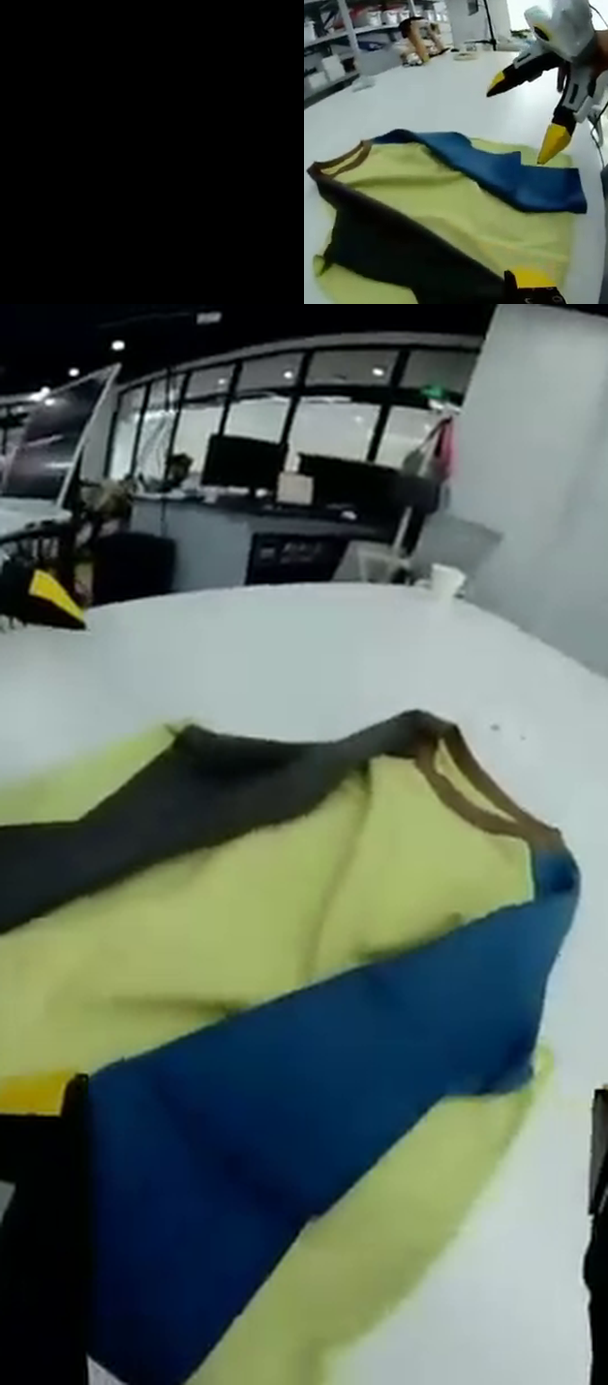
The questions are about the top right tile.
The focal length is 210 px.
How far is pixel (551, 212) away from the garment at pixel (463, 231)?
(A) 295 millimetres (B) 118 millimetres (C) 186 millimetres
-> B
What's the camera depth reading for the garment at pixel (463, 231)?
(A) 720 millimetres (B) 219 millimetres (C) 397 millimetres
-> B
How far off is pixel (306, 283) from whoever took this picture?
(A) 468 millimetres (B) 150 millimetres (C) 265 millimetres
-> B
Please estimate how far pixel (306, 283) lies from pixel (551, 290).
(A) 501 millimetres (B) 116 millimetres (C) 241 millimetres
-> C
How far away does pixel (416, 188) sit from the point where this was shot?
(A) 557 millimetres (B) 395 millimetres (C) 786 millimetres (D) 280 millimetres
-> D
